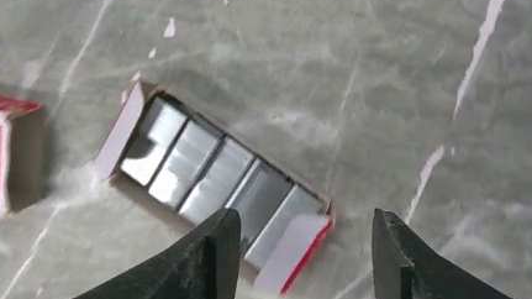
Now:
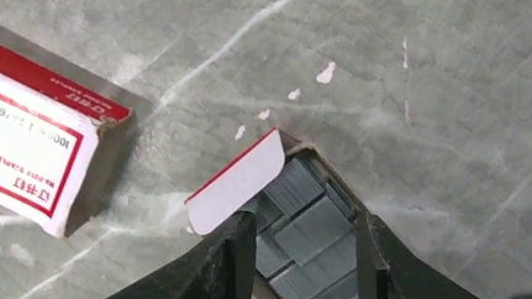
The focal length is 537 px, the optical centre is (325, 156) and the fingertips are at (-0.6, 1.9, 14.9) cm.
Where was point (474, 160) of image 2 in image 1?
[307, 60]
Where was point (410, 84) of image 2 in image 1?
[235, 15]
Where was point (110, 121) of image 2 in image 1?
[19, 111]
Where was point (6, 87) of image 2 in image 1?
out of view
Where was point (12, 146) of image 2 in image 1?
out of view
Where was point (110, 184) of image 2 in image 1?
[46, 169]
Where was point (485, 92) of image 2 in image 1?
[294, 1]
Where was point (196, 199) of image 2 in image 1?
[99, 156]
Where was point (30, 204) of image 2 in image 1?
out of view
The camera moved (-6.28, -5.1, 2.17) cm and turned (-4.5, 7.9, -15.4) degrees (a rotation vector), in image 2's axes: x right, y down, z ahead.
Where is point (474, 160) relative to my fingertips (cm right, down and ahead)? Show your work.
In image 1: (307, 60)
Lens distortion: small
Without the rotation = (307, 60) rotated by (4.5, -7.9, 15.4) degrees = (265, 3)
Shift in x = 265 - 474 = -209 px
Pixels from centre = 265 - 325 = -60 px
Depth = (focal length * move right - pixels from centre * move ahead) / shift = (537 * (-6.28) - (-60) * 2.17) / (-209) = (-3372.36 - (-130.2)) / (-209) = -3242.16 / (-209) = 15.5 cm
Right of the camera = (x - centre x) * depth / focal length = (474 - 325) * 15.5 / 537 = 4.3 cm
Down from the camera = (y - centre y) * depth / focal length = (160 - 156) * 15.5 / 537 = 0.1 cm
Offset = (right, down, depth) - fingertips = (4.3, 0.1, 15.5) - (-0.6, 1.9, 14.9) = (4.9, -1.8, 0.6) cm
Would the fingertips close on that exact spot? no
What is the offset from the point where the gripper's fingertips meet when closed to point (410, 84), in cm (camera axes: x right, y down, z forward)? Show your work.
In image 1: (235, 15)
Lens distortion: small
Without the rotation = (235, 15) rotated by (4.5, -7.9, 15.4) degrees = (204, -66)
Shift in x = 204 - 410 = -206 px
Pixels from centre = 204 - 325 = -121 px
Depth = (focal length * move right - pixels from centre * move ahead) / shift = (537 * (-6.28) - (-121) * 2.17) / (-206) = (-3372.36 - (-262.57)) / (-206) = -3109.79 / (-206) = 15.1 cm
Right of the camera = (x - centre x) * depth / focal length = (410 - 325) * 15.1 / 537 = 2.4 cm
Down from the camera = (y - centre y) * depth / focal length = (84 - 156) * 15.1 / 537 = -2.0 cm
Offset = (right, down, depth) - fingertips = (2.4, -2.0, 15.1) - (-0.6, 1.9, 14.9) = (3.0, -3.9, 0.2) cm
Would the fingertips close on that exact spot? no
